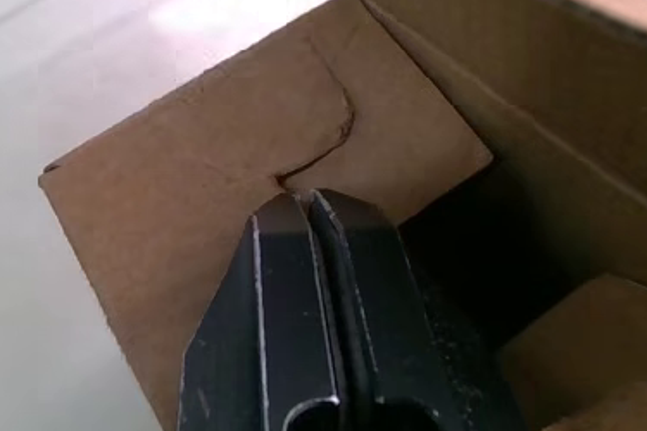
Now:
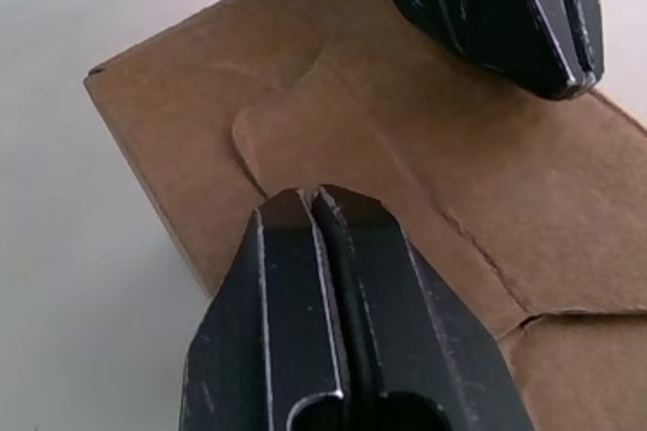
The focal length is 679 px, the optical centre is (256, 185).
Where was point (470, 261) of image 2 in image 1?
hidden
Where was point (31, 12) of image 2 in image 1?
[19, 76]
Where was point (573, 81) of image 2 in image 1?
moved
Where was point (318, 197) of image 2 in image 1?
on the gripper
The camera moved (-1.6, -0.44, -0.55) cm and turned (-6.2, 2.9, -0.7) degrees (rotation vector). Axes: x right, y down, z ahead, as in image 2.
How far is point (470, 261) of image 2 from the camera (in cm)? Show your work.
Match in image 1: hidden, so can't triangulate
Estimated depth ≈ 9.8 cm
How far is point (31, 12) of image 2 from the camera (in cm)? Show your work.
Match in image 1: (19, 76)
Lens distortion: small
Corrected for the turn = (19, 76) rotated by (6.2, -2.9, 0.7) degrees = (-25, -7)
Shift in x = -25 − 31 = -56 px
Pixels from centre = -25 − 256 = -281 px
Depth = (focal length × move right − pixels from centre × move ahead) / shift = (679 × (-1.6) − (-281) × (-0.55)) / (-56) = (-1086.4 − 154.55) / (-56) = -1240.95 / (-56) = 22.2 cm
